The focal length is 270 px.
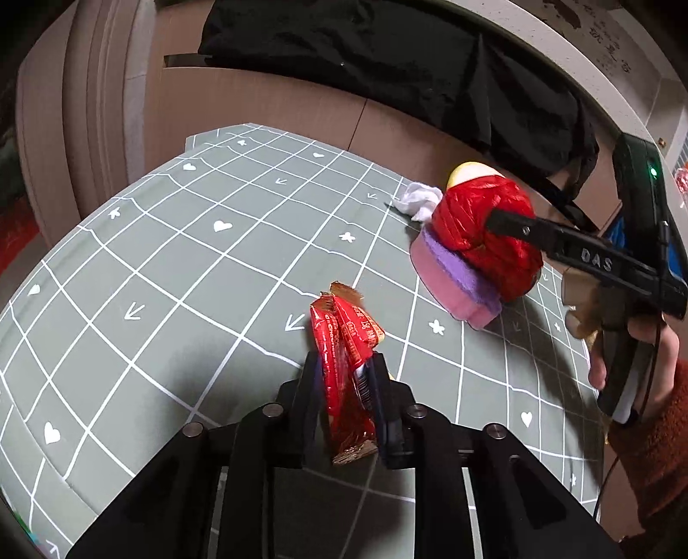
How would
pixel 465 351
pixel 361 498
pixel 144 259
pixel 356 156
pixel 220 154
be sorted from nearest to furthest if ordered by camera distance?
pixel 361 498
pixel 144 259
pixel 465 351
pixel 220 154
pixel 356 156

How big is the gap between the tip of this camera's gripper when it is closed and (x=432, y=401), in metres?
0.067

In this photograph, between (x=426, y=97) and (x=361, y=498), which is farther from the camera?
(x=426, y=97)

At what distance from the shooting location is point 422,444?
0.063 meters

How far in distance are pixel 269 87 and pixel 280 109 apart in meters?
0.045

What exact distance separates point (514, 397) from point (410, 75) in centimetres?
37.2

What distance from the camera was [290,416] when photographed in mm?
77

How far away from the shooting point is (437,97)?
0.256 meters

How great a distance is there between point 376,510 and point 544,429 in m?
0.165

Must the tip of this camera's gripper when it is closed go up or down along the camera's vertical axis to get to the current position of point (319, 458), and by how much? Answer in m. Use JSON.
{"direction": "down", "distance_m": 0.047}

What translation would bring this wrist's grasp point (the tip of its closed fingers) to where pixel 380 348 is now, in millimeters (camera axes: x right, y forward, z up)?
(23, 33, -2)

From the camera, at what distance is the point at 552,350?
224mm

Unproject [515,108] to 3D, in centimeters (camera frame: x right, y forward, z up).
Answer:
(22.8, 23.3, 24.3)

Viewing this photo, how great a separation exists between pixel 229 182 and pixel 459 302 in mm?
239

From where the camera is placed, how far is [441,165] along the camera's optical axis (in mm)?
336

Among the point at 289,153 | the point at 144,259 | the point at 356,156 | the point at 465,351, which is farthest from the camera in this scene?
the point at 356,156

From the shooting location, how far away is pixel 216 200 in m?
0.206

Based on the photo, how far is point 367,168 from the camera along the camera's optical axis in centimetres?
33.4

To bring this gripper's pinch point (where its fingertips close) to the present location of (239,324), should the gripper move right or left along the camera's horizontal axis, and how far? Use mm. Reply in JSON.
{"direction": "left", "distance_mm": 60}

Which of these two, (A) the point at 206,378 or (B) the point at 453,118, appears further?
(B) the point at 453,118

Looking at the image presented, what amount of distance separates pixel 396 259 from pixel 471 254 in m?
0.067

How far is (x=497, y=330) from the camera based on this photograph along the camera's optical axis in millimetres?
211

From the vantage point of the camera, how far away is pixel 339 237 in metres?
0.222

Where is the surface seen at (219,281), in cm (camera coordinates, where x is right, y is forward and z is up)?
(-8.0, 15.7, 0.6)

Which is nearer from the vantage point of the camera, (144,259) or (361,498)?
(361,498)

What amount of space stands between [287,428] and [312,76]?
0.412m

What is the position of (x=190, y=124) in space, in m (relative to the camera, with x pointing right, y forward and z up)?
(-0.300, 0.375, 0.325)
